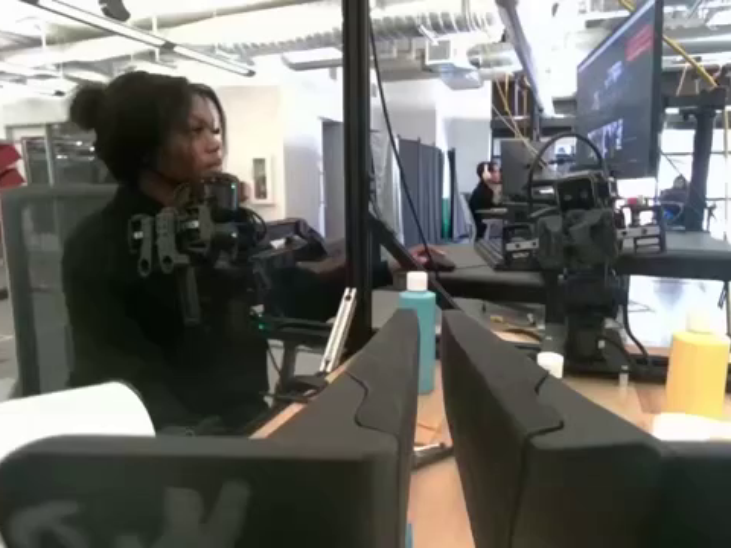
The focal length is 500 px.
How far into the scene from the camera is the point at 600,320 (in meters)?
0.709

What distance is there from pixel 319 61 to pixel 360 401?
6112 millimetres

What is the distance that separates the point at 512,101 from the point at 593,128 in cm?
433.4

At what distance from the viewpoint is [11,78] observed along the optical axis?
5.191 m

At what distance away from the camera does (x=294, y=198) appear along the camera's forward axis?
19.049 ft

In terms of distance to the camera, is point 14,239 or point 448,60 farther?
point 448,60

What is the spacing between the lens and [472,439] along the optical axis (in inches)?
3.24

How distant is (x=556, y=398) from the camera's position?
0.216ft

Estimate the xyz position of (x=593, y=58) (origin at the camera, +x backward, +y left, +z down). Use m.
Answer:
(-1.316, -0.625, -0.590)

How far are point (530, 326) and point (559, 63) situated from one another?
469.1 cm

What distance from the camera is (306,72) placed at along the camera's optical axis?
18.636 feet

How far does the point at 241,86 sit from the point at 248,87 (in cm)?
8.8

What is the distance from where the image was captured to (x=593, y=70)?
51.84 inches

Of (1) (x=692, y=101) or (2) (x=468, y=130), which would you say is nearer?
(1) (x=692, y=101)

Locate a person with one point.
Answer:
(108, 289)

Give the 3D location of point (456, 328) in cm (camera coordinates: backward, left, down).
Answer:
(-9.4, -1.7, 1.0)

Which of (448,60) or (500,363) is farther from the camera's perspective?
(448,60)

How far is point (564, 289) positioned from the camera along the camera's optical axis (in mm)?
720
